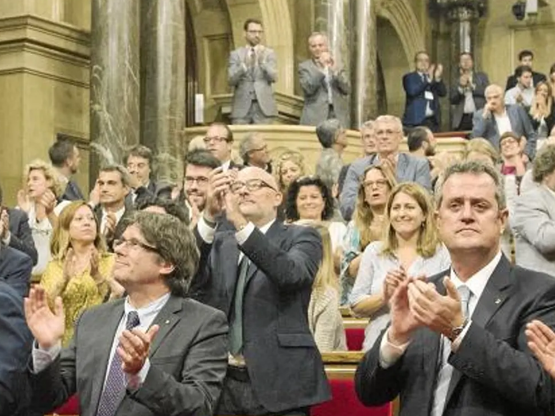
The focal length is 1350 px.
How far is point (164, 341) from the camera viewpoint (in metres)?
3.26

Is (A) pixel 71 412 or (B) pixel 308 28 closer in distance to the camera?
(A) pixel 71 412

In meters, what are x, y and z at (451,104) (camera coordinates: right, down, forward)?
(1.95, -1.15, 15.21)

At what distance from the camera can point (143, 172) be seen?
7894 millimetres

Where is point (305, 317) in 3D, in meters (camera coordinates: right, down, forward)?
(0.09, 0.35, 4.28)

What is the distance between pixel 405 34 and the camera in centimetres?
1703

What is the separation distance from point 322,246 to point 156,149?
6.19 m

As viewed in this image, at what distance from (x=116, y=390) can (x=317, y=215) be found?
9.84 ft

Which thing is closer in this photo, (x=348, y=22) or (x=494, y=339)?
(x=494, y=339)

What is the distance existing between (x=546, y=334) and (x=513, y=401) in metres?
0.21

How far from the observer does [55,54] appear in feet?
35.1

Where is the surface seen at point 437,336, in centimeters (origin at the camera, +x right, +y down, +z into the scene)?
(35, 28, 299)

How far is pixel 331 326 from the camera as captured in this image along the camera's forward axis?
16.7 ft

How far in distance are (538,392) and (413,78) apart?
38.7ft

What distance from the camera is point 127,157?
926 centimetres

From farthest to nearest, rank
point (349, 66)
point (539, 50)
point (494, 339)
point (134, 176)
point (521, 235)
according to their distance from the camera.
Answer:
point (539, 50) > point (349, 66) > point (134, 176) > point (521, 235) > point (494, 339)

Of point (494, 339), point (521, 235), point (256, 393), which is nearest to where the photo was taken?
point (494, 339)

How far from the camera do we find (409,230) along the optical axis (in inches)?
199

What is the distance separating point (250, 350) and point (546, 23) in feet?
47.3

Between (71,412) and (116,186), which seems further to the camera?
(116,186)

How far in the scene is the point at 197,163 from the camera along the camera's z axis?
5.63m

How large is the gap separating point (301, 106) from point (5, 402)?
11.2 meters

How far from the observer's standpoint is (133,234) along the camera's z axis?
3.34 metres
